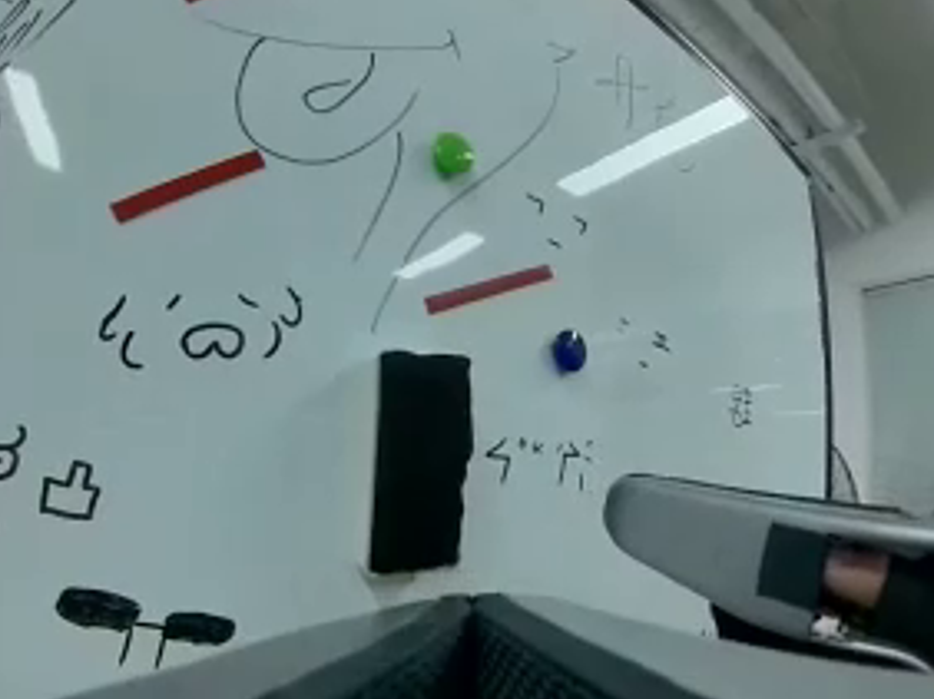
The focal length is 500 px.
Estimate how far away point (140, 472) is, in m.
0.20
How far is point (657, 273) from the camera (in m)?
0.42
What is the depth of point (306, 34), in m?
0.27
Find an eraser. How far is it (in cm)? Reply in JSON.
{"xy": [418, 462], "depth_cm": 27.3}
